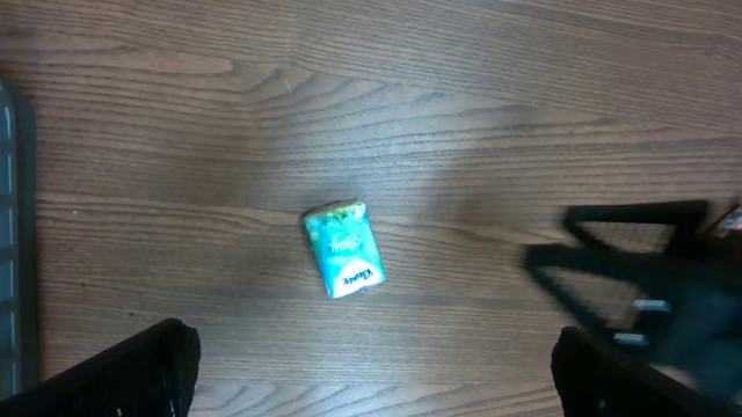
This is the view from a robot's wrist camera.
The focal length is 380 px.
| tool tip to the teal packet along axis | 20.3 centimeters |
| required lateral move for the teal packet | left |
